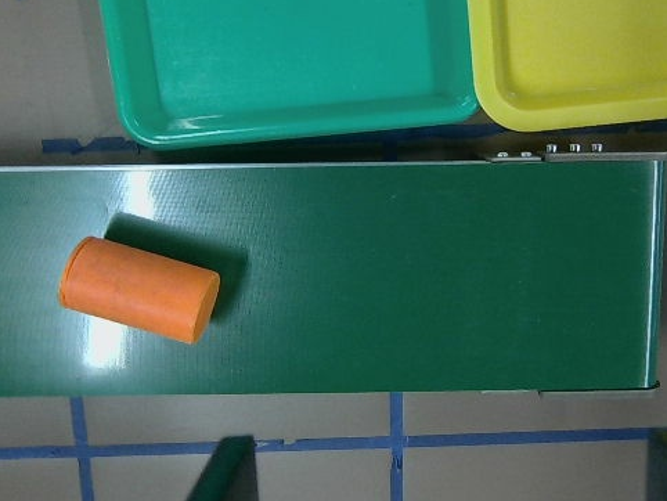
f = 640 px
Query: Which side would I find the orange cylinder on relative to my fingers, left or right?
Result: left
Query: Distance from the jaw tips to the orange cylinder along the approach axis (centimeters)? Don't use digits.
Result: twenty-three centimetres
